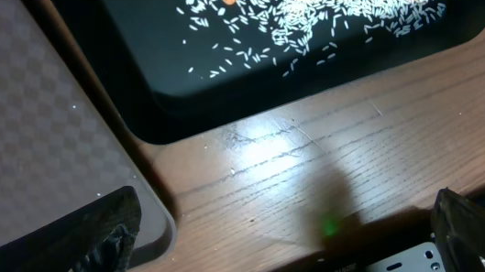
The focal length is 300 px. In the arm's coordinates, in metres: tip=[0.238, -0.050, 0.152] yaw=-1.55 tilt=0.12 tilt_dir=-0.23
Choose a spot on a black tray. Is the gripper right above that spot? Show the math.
Black tray: at (129, 29)
Going straight down, the gripper lands at: (277, 89)
Offset right in the image ≈ -0.117 m
Offset up in the image ≈ 0.047 m
Image right, in the arm's axes = (cos(yaw), sin(yaw)) = (cos(-1.55), sin(-1.55)) = (0.021, -1.000)
Image up, in the arm's axes = (-sin(yaw), cos(yaw)) = (1.000, 0.021)
Move = offset right * image right + offset up * image up = -0.117 * (0.021, -1.000) + 0.047 * (1.000, 0.021) = (0.045, 0.118) m
Goal = tip + move = (0.238, -0.050) + (0.045, 0.118) = (0.283, 0.068) m
Length of the move = sqrt(0.045^2 + 0.118^2) = 0.126 m
Lined up (within 0.02 m)? 0.126 >= 0.02, so no
